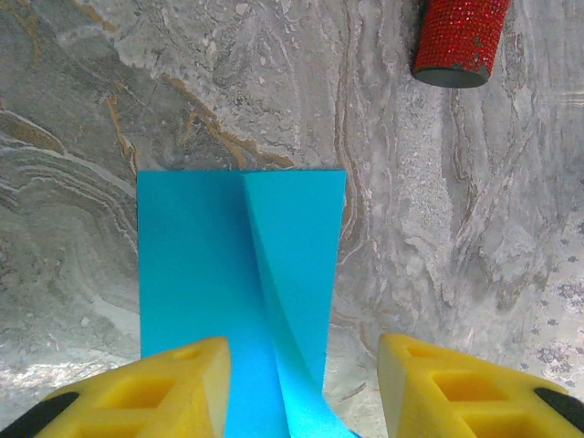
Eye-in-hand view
> Which is farther away in this picture, the point at x=237, y=425 or the point at x=430, y=292?
the point at x=430, y=292
> I want to know how far the point at x=499, y=248 is from the camera. Measure in cm.
37.1 cm
> Check whether the distance from the camera to the point at x=505, y=274 exceeds 50 cm. (yes/no)
no
> Find the distance between the point at x=289, y=88 and the camera. Measure in cm.
14.5 cm
> Kindly provide the distance between the point at x=237, y=425 and the point at x=499, y=248. Measure in cm.
32.4 cm
